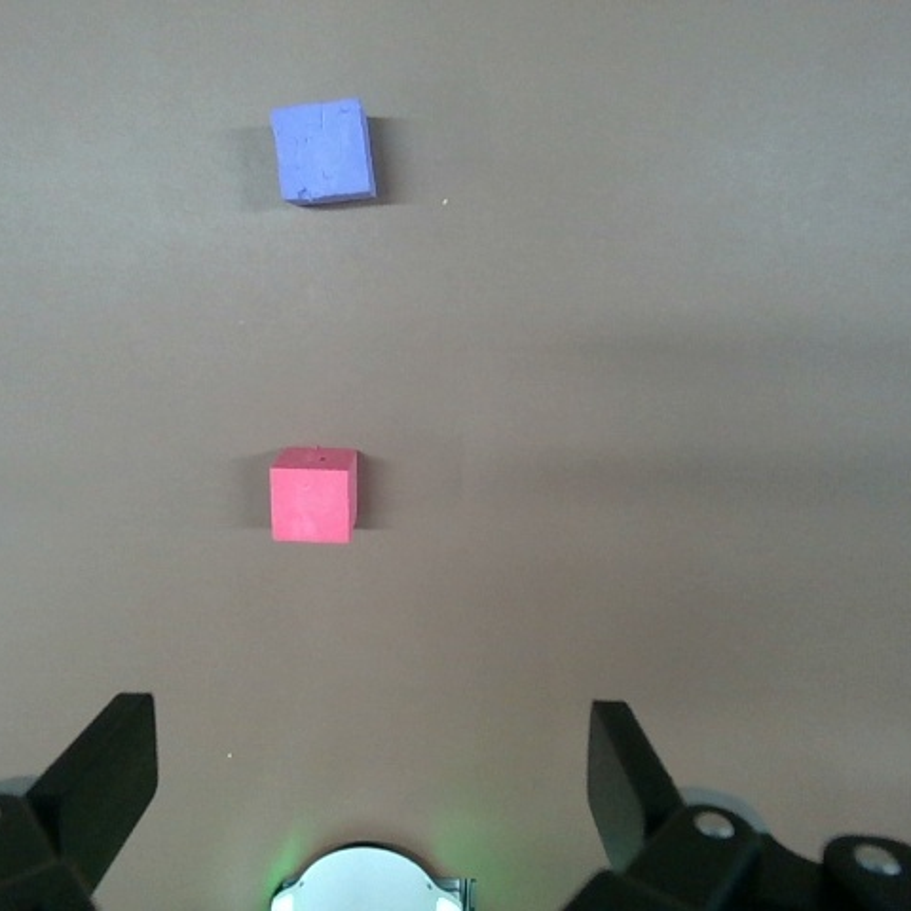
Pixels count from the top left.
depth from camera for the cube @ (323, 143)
~19.4 inches
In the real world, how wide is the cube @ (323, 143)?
~2.4 inches
